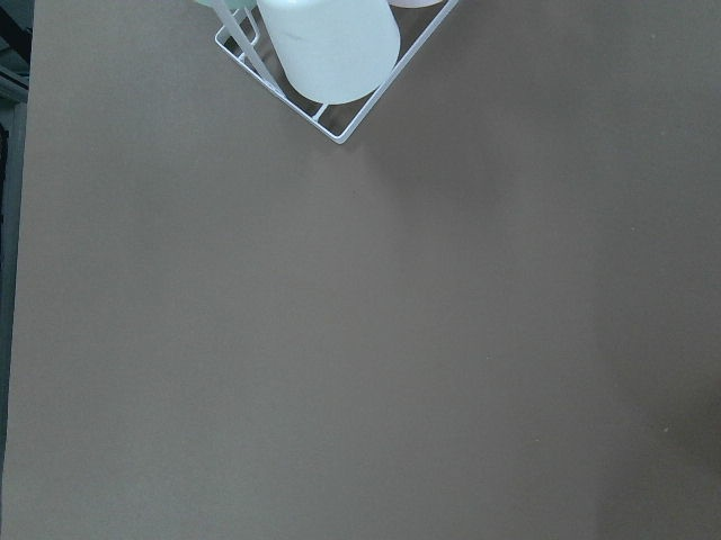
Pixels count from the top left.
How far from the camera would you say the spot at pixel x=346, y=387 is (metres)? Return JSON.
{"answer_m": 0.398}
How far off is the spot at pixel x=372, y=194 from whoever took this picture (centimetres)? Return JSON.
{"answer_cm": 40.4}
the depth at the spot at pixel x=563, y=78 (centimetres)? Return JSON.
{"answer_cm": 39.2}
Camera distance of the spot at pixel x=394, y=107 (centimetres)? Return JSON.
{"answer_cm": 40.5}
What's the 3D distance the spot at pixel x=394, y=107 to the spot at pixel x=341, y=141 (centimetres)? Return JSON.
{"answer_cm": 4.9}
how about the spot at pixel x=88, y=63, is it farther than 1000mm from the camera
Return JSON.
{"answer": false}
